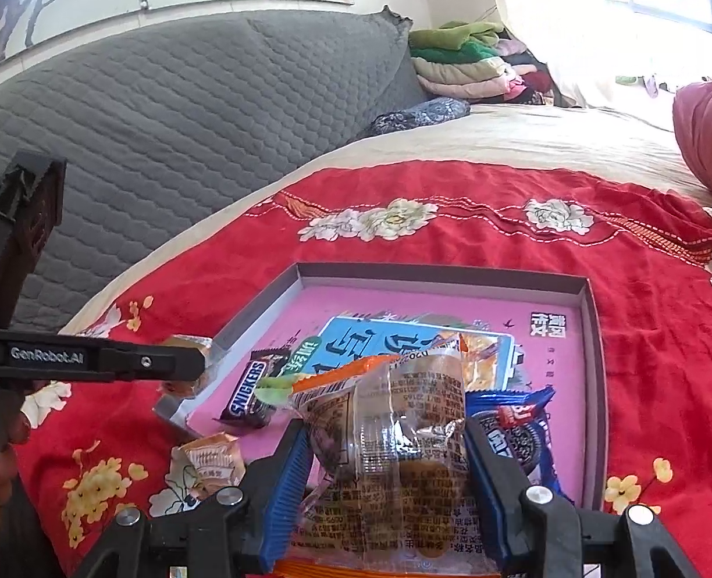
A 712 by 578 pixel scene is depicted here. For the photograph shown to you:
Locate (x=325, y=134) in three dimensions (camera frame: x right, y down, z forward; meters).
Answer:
(-0.108, -0.521, 1.118)

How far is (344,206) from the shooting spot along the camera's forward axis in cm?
58.9

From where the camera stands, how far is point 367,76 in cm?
127.7

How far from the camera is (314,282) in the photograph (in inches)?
15.50

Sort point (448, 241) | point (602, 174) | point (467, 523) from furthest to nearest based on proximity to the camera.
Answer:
1. point (602, 174)
2. point (448, 241)
3. point (467, 523)

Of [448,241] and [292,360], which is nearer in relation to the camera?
[292,360]

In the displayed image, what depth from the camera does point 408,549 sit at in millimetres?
77

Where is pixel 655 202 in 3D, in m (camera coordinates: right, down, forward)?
(0.397, -0.134, 0.347)

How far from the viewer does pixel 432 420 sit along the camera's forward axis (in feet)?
0.31

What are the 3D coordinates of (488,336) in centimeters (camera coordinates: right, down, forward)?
(8.9, 3.1, 22.8)

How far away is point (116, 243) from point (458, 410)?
760mm

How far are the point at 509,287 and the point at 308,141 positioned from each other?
3.087ft

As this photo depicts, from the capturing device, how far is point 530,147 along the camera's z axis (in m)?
0.73

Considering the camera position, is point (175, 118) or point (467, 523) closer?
point (467, 523)

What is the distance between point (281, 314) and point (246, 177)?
654mm

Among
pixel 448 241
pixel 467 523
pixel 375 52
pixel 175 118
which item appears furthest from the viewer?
pixel 375 52

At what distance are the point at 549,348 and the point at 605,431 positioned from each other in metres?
0.11

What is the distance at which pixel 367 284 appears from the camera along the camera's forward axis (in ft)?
1.20

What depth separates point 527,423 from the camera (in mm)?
146

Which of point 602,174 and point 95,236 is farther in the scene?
point 95,236

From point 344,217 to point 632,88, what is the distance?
8.580 feet

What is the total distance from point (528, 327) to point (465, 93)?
1.73 meters

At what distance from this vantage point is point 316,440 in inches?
4.13
